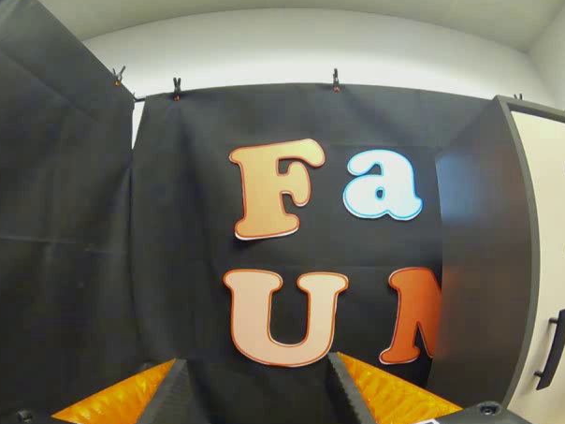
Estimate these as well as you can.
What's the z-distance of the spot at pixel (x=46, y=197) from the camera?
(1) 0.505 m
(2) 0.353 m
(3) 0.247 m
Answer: 1
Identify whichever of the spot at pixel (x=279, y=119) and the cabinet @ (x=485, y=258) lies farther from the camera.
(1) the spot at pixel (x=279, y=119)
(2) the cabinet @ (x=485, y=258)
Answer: 1
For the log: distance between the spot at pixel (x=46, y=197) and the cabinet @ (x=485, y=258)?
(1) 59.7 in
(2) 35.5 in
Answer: 2
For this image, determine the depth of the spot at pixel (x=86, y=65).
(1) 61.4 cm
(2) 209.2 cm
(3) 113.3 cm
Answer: 1
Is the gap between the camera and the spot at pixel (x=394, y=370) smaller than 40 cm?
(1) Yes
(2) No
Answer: 2
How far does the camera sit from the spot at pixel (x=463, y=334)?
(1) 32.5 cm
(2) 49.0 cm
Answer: 2
